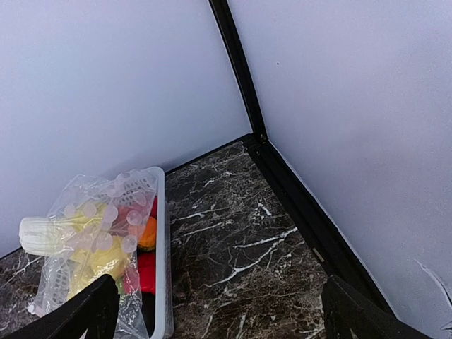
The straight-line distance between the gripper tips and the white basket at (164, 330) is 8.7 in.
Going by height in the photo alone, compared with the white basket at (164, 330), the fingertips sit higher.
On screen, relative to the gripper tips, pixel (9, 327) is lower.
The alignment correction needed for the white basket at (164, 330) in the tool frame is 2.7 in to the left and 7.7 in down.
